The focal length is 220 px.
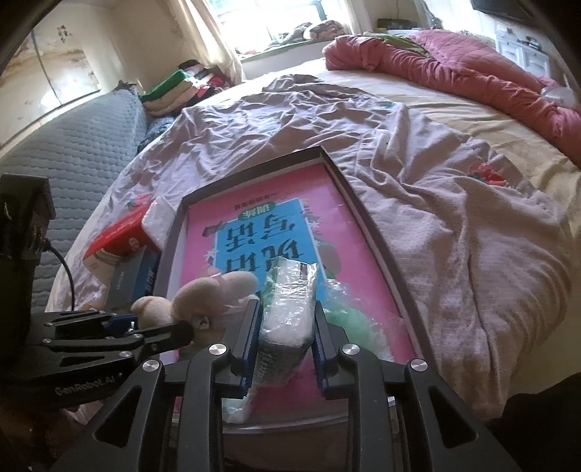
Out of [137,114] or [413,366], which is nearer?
[413,366]

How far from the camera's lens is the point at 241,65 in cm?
182.1

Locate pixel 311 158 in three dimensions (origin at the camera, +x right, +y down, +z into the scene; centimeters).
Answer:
(3.4, -12.6, 29.5)

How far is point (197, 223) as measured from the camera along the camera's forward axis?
29.9 cm

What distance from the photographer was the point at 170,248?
0.25 m

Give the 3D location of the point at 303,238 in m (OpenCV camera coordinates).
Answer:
(0.017, -0.010, 0.227)

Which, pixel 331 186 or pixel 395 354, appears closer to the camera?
pixel 395 354

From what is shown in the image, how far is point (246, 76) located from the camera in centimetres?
209.4

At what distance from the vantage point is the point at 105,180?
2.653ft

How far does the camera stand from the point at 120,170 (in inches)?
36.14

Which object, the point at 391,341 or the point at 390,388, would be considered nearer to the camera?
the point at 390,388

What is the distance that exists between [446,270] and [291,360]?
0.15 m

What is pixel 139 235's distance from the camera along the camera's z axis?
0.740ft

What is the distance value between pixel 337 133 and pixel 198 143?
1.286 ft

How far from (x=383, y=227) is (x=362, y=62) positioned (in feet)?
3.11

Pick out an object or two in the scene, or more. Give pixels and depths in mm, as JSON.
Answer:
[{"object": "tissue pack", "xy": [290, 301], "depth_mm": 99}]

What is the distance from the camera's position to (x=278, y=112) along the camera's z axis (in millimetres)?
514

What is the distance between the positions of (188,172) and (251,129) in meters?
0.19
